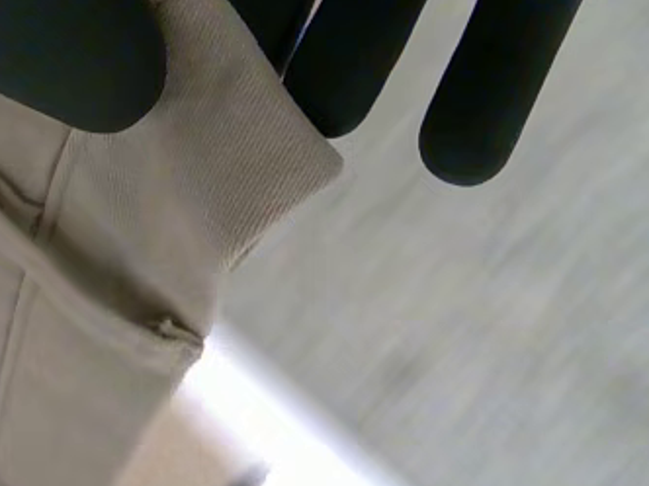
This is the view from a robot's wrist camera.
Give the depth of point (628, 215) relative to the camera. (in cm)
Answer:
Looks like 53.1 cm.
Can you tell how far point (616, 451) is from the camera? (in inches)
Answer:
21.3 in from the camera.
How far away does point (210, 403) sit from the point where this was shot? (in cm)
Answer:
About 49.5 cm from the camera.
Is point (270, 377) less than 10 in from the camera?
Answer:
nope
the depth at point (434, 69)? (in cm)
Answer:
Somewhere near 56.1 cm.
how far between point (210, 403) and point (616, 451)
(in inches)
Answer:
My estimate is 10.5 in.
